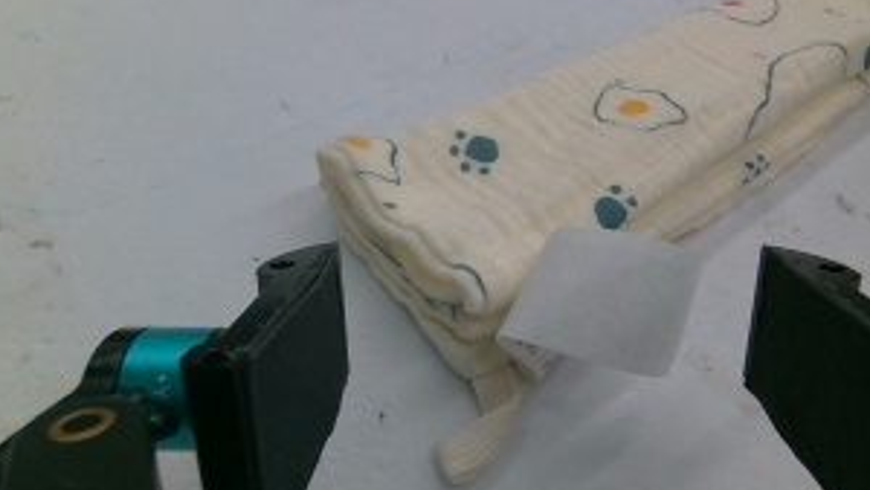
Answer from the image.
Is the small white tag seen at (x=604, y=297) more than 2 centimetres wide?
Answer: Yes
Would the small white tag have to shift to the right or to the left to be centred horizontally in the shot?
Answer: Left
In the camera's frame, what displacement brings the cloth seen at (x=648, y=131) to where the small white tag seen at (x=604, y=297) is? Give left/right, up/down and forward/back. Give it in centimetres.
Answer: 2.4 centimetres to the left, 4.7 centimetres down, 5.7 centimetres back
